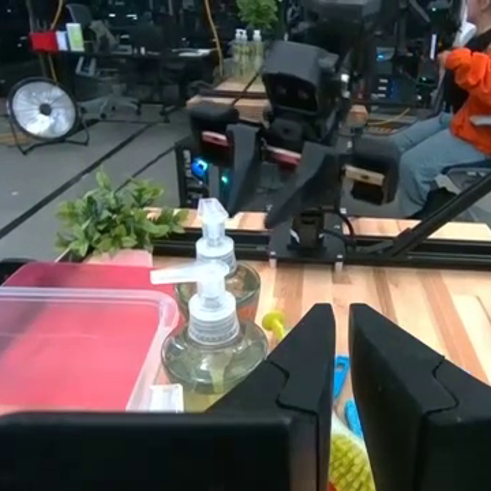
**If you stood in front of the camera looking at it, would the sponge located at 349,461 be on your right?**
no

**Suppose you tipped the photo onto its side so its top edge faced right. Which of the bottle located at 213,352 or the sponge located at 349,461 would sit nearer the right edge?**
the bottle

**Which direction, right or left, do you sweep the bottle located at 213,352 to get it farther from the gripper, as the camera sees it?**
left

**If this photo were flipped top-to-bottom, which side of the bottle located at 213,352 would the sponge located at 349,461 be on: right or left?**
right

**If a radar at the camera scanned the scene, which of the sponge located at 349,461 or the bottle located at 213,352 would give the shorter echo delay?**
the bottle

